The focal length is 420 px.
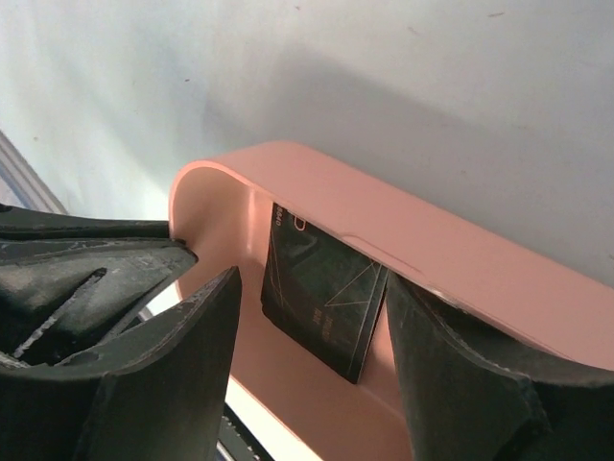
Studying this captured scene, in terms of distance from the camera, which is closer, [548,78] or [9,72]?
[548,78]

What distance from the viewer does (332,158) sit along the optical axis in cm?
14.8

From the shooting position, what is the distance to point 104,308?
0.179 meters

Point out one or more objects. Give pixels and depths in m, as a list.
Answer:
- credit cards [324,298]: 0.172 m

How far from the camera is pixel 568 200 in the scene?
0.354 ft

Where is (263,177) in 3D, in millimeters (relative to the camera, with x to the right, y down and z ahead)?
(-14, -17, 132)

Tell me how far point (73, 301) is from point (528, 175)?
0.573ft

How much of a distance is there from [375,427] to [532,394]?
0.129 m

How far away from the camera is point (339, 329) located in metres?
0.173

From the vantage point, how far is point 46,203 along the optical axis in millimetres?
427

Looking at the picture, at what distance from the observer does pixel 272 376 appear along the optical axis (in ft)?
0.586

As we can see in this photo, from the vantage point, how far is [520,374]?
59 millimetres

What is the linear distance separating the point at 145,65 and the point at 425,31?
0.530 feet

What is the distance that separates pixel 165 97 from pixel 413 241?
0.166 metres

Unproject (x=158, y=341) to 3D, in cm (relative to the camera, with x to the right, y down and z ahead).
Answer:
(-3.0, 2.2, 8.3)

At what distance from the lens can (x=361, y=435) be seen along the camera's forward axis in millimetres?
162

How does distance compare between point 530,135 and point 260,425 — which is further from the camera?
point 260,425

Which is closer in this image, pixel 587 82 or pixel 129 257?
pixel 587 82
